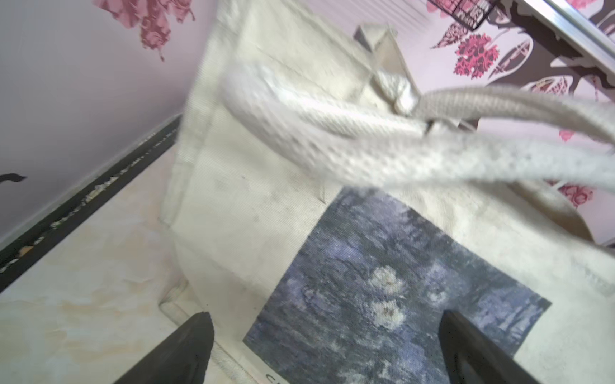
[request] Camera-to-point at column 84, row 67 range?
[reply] 289 mm.
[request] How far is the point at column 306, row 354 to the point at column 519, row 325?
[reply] 148 mm.
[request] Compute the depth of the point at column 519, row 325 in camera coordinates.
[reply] 149 mm.
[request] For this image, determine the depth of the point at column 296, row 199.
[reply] 156 mm.
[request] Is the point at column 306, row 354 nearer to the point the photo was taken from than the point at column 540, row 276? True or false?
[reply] False.
